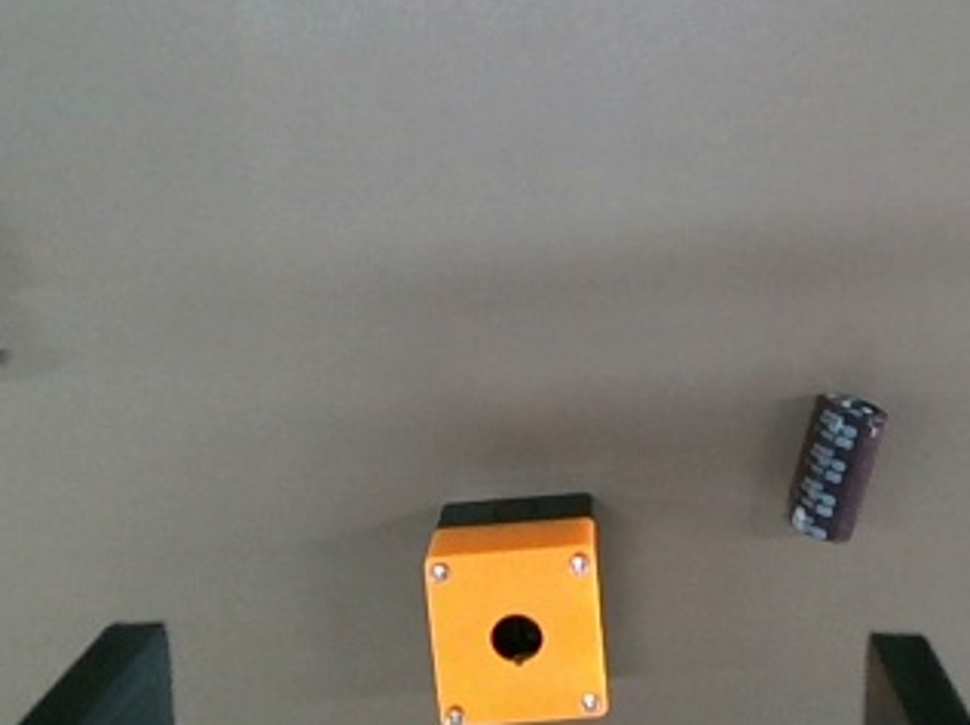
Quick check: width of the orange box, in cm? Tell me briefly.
Somewhere near 7.1 centimetres.

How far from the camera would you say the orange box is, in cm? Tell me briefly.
About 49.7 centimetres from the camera.

